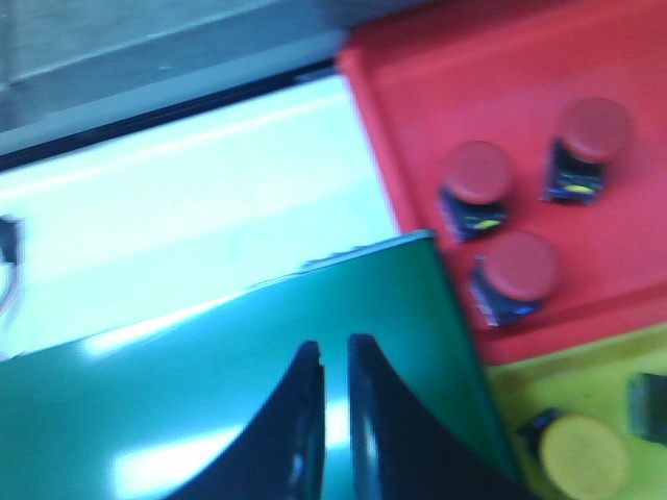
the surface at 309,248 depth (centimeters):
37.0
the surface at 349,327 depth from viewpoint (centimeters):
27.6
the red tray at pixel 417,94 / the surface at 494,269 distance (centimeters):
18.0
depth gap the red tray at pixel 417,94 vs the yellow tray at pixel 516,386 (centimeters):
7.7
